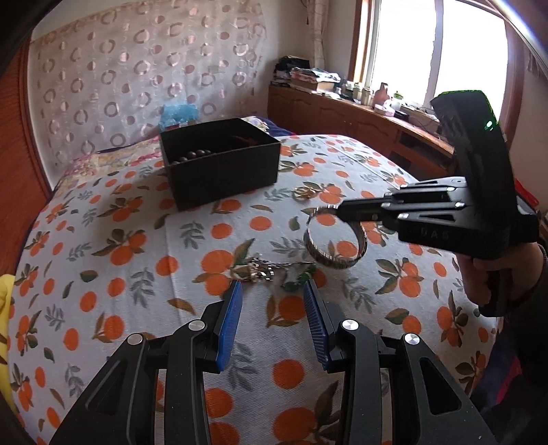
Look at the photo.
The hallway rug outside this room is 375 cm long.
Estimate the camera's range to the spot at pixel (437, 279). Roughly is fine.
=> ~17 cm
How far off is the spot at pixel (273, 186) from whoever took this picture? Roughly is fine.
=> ~26 cm
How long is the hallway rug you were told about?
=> The hallway rug is 375 cm long.
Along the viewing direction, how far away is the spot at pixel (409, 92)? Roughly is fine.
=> ~119 cm
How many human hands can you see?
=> I can see one human hand.
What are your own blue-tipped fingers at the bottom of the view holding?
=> My blue-tipped fingers are open and not holding anything.
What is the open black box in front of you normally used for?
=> It is normally used for storing or holding small items.
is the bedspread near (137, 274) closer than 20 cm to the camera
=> Yep
